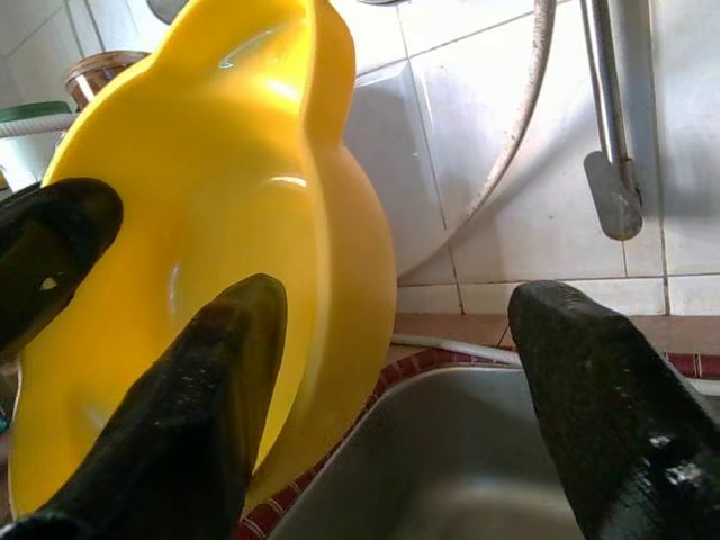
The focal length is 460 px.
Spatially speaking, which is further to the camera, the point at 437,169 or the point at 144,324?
the point at 437,169

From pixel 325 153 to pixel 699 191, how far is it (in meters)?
0.375

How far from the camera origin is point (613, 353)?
2.56 inches

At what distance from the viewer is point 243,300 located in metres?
0.085

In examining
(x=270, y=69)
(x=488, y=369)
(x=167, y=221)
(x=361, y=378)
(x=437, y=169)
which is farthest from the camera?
(x=437, y=169)

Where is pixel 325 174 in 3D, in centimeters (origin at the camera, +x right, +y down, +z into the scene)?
(-0.7, -1.6, 8.5)

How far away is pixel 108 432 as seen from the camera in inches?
2.22

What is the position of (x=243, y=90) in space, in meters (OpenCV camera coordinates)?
(-0.033, -0.048, 0.126)

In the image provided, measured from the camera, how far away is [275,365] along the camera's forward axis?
0.093m

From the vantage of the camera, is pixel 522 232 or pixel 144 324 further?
pixel 522 232

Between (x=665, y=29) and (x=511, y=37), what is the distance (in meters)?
0.110

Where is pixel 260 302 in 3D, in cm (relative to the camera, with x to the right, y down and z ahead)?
(-1.9, 0.8, 8.8)

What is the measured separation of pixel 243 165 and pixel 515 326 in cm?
10.0

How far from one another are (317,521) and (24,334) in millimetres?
278

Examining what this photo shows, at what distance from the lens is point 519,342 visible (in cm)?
9.8

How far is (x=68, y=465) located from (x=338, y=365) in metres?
0.112

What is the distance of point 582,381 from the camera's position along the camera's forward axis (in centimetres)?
6.9

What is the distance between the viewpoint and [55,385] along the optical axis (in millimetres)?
141

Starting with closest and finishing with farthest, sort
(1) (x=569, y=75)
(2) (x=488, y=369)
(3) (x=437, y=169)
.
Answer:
(1) (x=569, y=75), (2) (x=488, y=369), (3) (x=437, y=169)

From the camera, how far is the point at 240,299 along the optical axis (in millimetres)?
86

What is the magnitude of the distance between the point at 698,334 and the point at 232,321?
40.6 centimetres

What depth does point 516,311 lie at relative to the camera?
99 millimetres

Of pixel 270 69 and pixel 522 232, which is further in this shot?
pixel 522 232
